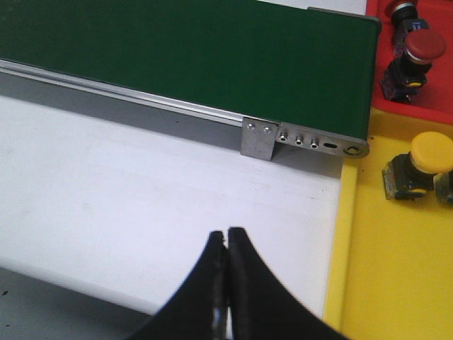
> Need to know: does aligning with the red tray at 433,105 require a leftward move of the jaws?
No.
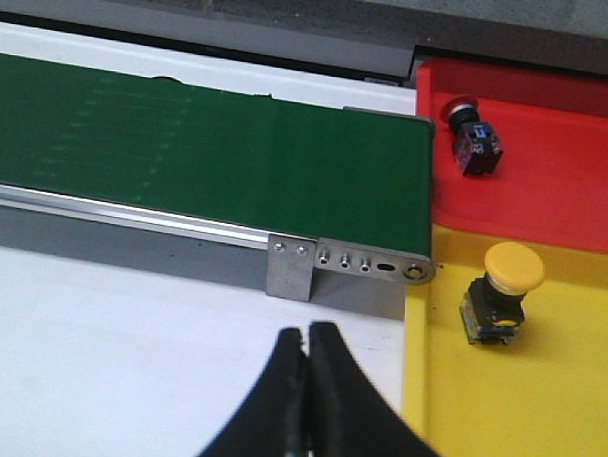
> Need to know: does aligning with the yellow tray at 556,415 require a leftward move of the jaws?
No.
